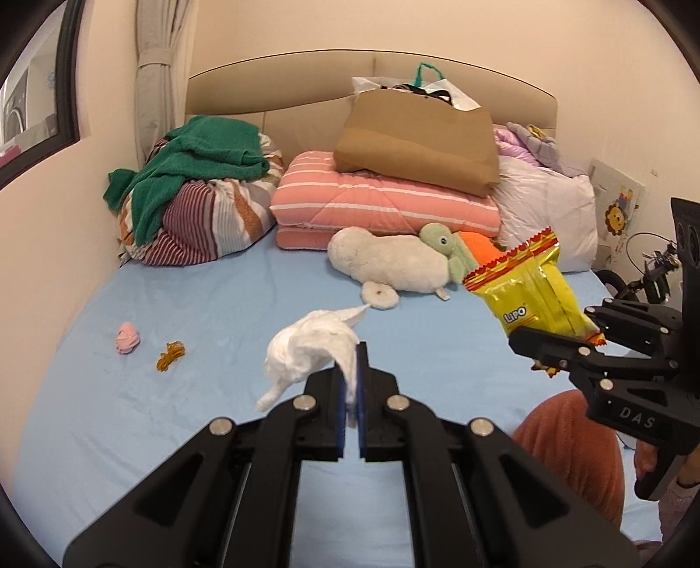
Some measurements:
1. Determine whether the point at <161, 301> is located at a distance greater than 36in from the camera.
no
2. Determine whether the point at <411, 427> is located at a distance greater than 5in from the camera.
no
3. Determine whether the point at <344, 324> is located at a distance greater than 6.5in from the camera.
no
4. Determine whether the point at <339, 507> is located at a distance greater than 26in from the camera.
no
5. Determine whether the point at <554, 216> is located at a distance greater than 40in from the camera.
no
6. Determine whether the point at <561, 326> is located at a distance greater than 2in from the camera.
yes
